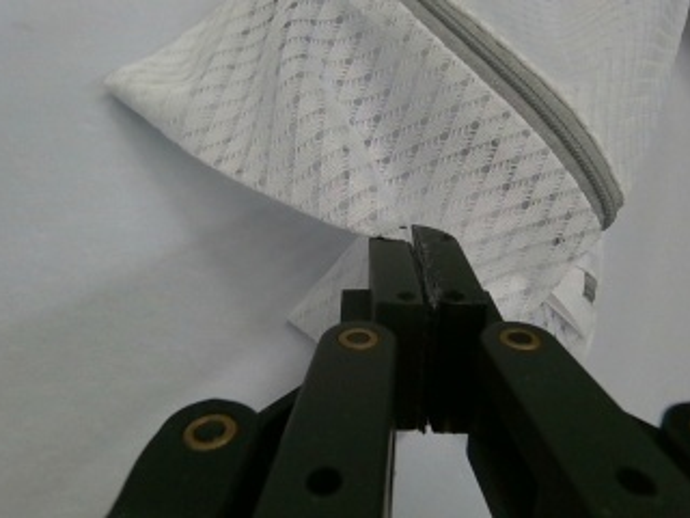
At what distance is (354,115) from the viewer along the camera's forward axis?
129 millimetres

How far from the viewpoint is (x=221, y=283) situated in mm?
124

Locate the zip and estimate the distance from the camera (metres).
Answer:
(553, 130), 0.115 metres

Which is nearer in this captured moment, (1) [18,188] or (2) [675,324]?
(1) [18,188]

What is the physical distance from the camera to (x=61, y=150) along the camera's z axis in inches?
4.71

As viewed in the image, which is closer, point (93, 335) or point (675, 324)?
point (93, 335)

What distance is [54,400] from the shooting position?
0.334ft

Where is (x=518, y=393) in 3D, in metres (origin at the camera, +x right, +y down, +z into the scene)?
(0.023, 0.018, 0.060)

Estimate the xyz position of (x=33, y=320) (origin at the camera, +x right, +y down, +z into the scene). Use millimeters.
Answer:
(-69, 14, 105)

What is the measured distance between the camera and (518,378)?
0.208 ft

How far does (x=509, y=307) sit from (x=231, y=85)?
9.2 cm

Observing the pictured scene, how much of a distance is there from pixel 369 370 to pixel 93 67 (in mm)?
118

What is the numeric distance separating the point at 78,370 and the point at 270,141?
69 mm

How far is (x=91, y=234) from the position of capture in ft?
0.380

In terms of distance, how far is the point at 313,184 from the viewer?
0.369 feet

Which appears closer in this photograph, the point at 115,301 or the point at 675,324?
the point at 115,301

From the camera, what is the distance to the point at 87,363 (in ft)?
0.349

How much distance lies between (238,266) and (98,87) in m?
0.062
